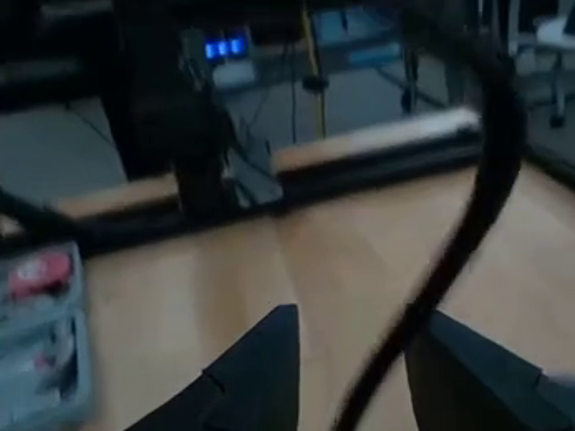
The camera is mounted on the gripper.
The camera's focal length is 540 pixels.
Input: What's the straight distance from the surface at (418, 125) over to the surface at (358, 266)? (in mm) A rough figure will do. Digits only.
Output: 326
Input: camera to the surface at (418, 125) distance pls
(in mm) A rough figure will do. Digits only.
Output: 742
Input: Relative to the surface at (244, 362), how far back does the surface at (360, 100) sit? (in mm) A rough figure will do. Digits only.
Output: 3214
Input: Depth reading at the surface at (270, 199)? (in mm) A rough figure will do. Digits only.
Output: 589
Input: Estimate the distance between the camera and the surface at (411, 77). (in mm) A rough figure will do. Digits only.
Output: 3231
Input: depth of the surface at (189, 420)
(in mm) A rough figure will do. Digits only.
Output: 60
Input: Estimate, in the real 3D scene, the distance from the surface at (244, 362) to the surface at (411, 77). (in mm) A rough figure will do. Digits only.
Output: 3352
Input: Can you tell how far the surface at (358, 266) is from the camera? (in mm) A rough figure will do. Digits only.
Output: 490
